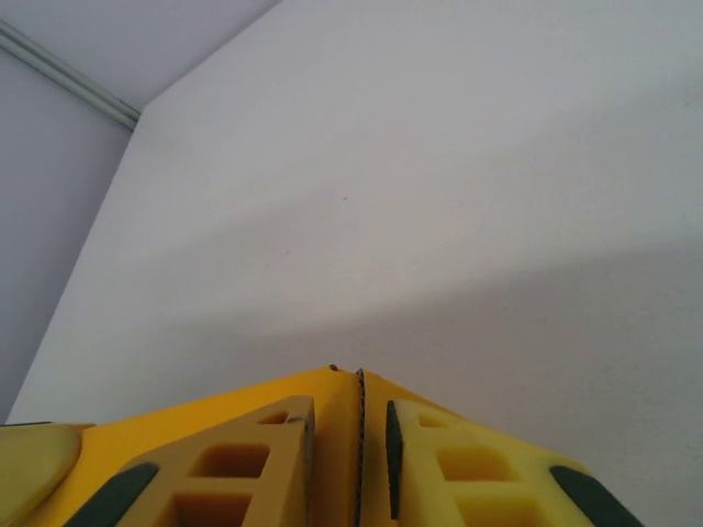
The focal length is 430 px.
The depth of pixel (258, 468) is 7.3cm.
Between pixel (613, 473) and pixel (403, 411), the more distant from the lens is pixel (613, 473).
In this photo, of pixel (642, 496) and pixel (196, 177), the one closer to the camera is pixel (642, 496).
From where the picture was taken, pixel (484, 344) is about 18.3cm away.
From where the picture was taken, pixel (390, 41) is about 32.3cm away.
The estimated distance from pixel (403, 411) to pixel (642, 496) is 10.2cm.
